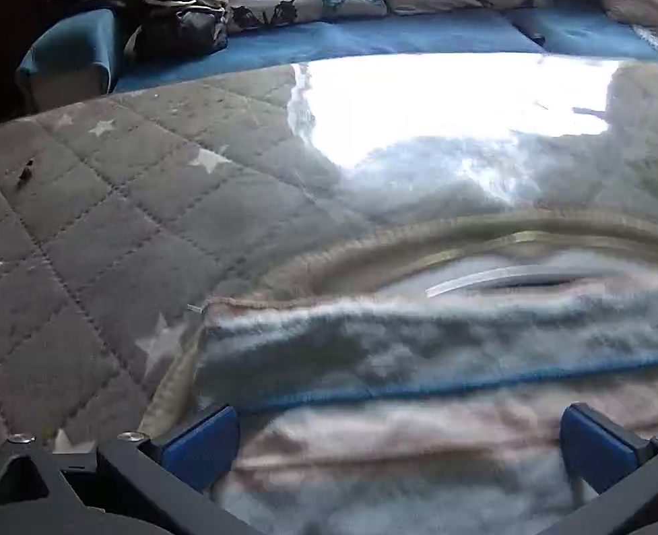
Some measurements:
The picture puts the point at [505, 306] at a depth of 17.6 centimeters.
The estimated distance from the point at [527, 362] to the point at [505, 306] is 2.5 centimeters.
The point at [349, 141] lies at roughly 26.4 centimeters from the camera.
